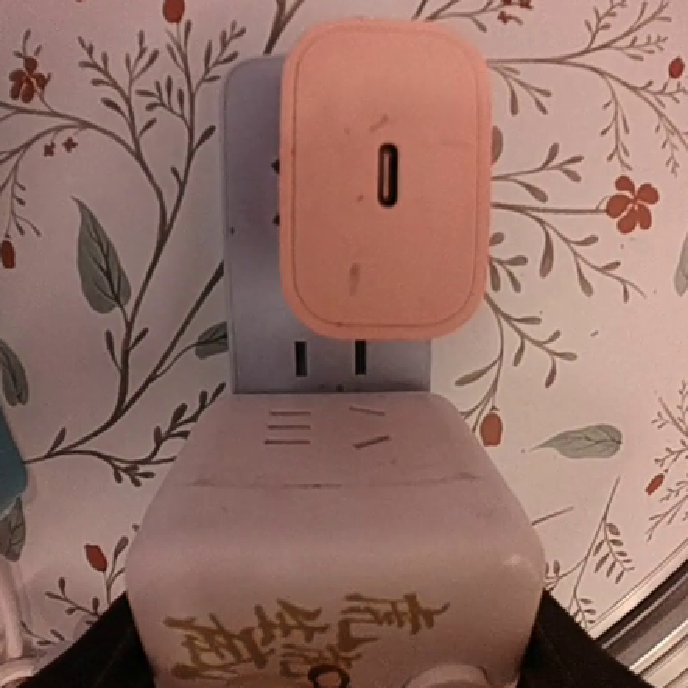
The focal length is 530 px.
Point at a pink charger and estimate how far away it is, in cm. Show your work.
Pixel: (386, 179)
Edges: (280, 179), (489, 179)
Apparent span = 489 − 280 = 209 px
Real span ≈ 2.8 cm
Distance = focal length × real span ÷ apparent span = 530 × 2.8 ÷ 209 = 7.1 cm
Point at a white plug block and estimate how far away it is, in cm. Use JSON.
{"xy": [332, 540], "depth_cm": 6.0}
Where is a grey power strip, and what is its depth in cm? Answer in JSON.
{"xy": [254, 229], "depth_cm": 10.6}
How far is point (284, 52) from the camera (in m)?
0.125
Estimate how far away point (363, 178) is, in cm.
6.6
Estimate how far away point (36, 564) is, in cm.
15.1
